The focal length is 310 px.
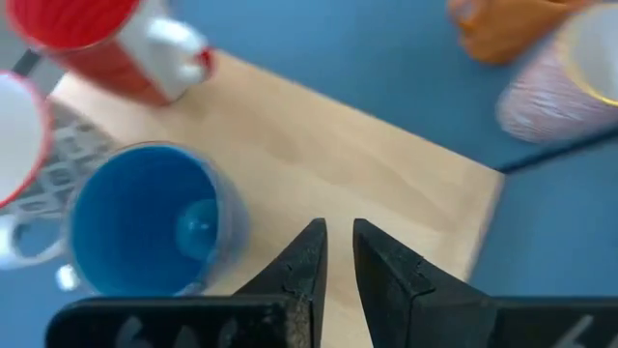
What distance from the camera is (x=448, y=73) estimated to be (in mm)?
335

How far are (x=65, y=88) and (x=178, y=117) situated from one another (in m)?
0.11

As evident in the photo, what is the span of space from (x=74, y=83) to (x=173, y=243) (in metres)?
0.18

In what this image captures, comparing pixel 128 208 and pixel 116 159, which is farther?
pixel 128 208

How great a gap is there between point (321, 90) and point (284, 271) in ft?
0.94

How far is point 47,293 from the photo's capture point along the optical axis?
0.30 m

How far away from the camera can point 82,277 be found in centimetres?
15.2

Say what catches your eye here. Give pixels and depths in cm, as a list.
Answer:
- blue mug (145, 230): 21.6 cm

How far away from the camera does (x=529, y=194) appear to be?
304 millimetres

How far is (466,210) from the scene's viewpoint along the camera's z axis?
261mm

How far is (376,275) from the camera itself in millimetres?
79

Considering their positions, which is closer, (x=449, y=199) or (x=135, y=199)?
(x=135, y=199)

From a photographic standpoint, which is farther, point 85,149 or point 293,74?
point 293,74

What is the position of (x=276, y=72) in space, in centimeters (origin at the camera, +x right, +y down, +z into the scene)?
(-3.8, -11.3, 33.8)

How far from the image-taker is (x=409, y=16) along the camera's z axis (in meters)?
0.35

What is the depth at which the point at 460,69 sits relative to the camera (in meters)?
0.34

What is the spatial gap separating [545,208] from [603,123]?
3.64 inches

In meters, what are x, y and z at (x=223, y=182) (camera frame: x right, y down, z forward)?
(-0.047, 0.003, 0.169)
